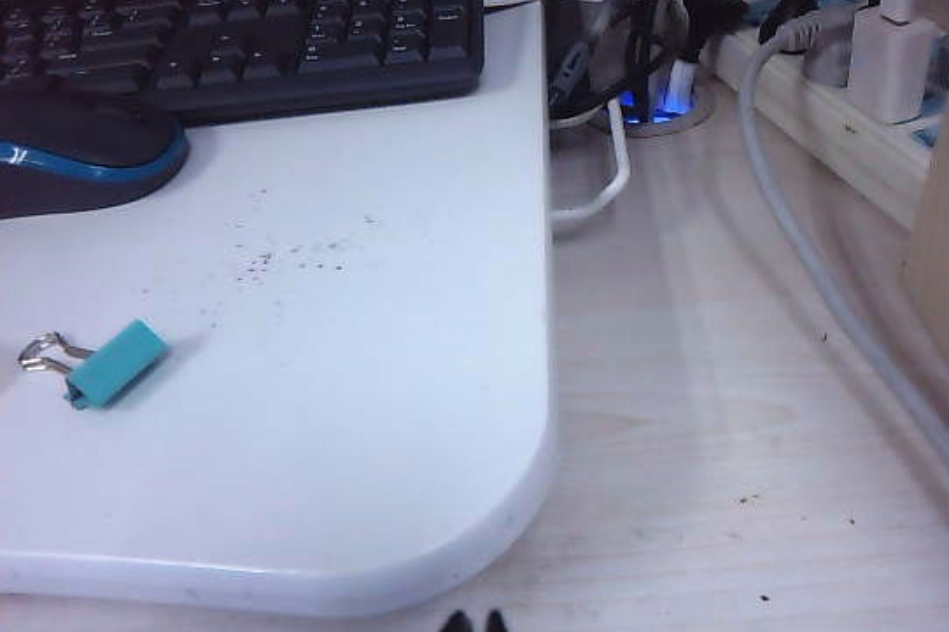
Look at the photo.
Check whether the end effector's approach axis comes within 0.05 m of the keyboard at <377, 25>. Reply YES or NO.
NO
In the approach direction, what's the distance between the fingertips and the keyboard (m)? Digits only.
0.322
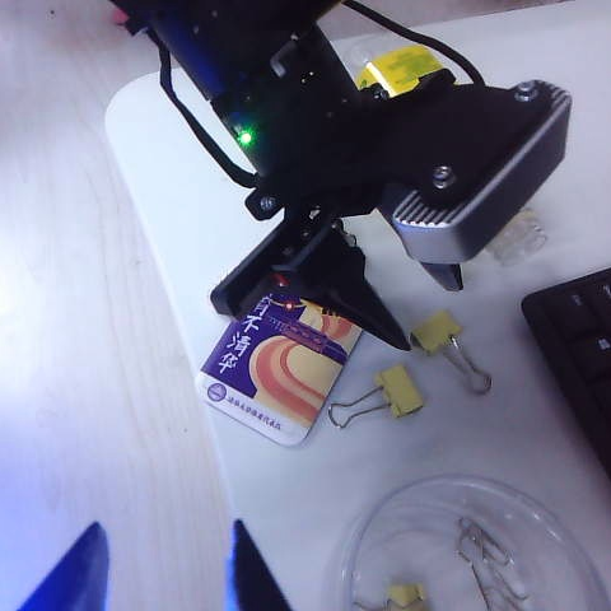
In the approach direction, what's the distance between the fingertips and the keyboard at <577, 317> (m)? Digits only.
0.212
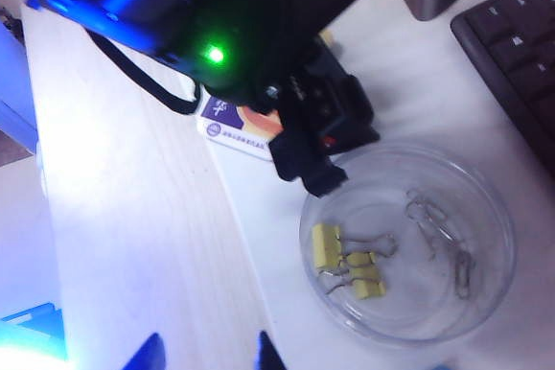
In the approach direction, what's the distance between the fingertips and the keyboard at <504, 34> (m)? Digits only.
0.235
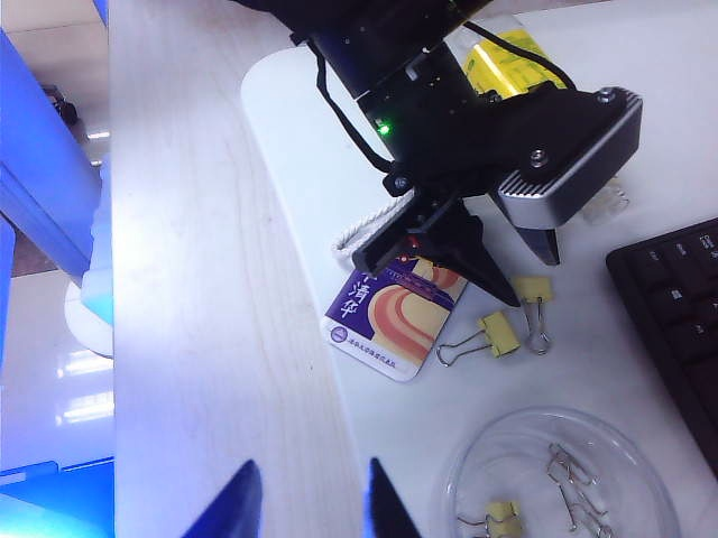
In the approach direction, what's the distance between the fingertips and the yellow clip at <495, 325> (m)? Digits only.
0.194
